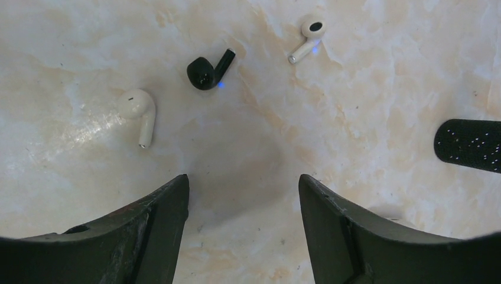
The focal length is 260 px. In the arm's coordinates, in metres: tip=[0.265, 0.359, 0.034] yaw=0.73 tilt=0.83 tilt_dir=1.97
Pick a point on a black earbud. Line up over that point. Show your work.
Black earbud: pixel (205, 76)
Where the gripper would land: (235, 173)
Error right in the image ≈ -0.021 m
Error up in the image ≈ 0.058 m
Image right, in the arm's axes = (cos(yaw), sin(yaw)) = (cos(0.73), sin(0.73)) = (0.745, 0.667)
Image up, in the arm's axes = (-sin(yaw), cos(yaw)) = (-0.667, 0.745)
Move = error right × image right + error up × image up = -0.021 × (0.745, 0.667) + 0.058 × (-0.667, 0.745) = (-0.054, 0.029) m
Target = tip + move = (0.265, 0.359) + (-0.054, 0.029) = (0.211, 0.388) m
Distance to move = √((-0.054)² + 0.029²) = 0.061 m
Lined up before the move (within 0.02 m)? 0.061 ≥ 0.02, so no
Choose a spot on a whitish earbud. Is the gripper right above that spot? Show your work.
Whitish earbud: pixel (136, 103)
Where the gripper would land: (235, 173)
Error right in the image ≈ -0.057 m
Error up in the image ≈ 0.041 m
Image right, in the arm's axes = (cos(yaw), sin(yaw)) = (cos(0.73), sin(0.73)) = (0.745, 0.667)
Image up, in the arm's axes = (-sin(yaw), cos(yaw)) = (-0.667, 0.745)
Move = error right × image right + error up × image up = -0.057 × (0.745, 0.667) + 0.041 × (-0.667, 0.745) = (-0.070, -0.007) m
Target = tip + move = (0.265, 0.359) + (-0.070, -0.007) = (0.195, 0.352) m
Distance to move = √((-0.070)² + (-0.007)²) = 0.070 m
Lined up (within 0.02 m)? 0.070 ≥ 0.02, so no
